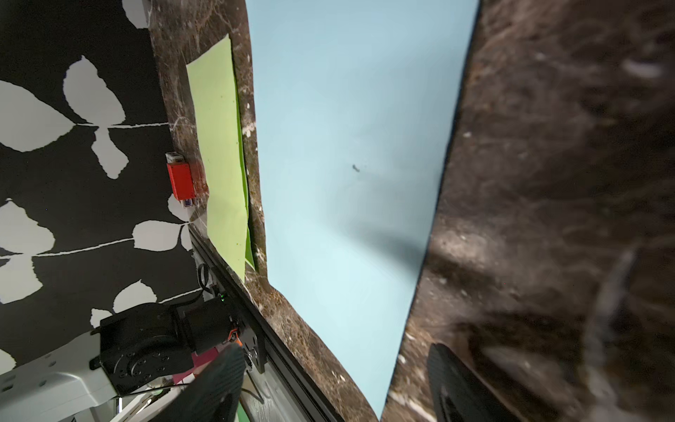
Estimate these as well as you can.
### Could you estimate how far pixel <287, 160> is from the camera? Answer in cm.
16.5

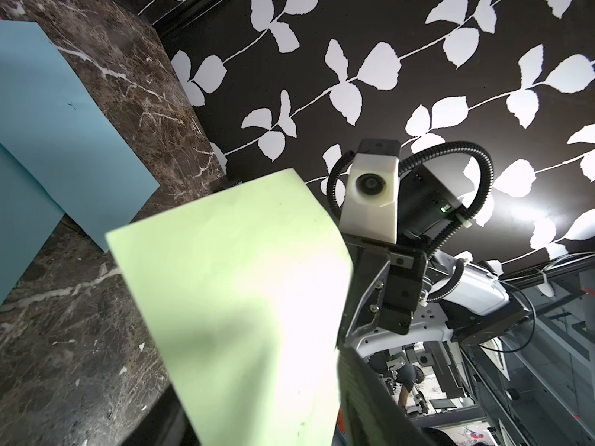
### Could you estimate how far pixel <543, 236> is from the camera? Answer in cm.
80.6

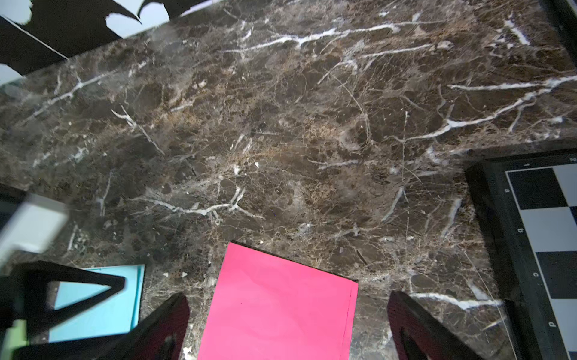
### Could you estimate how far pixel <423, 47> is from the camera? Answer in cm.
26.2

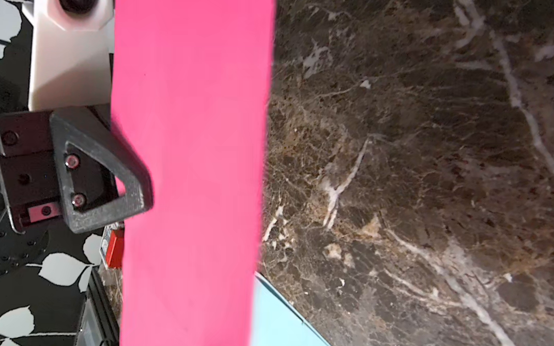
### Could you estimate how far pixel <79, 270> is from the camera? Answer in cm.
68.8

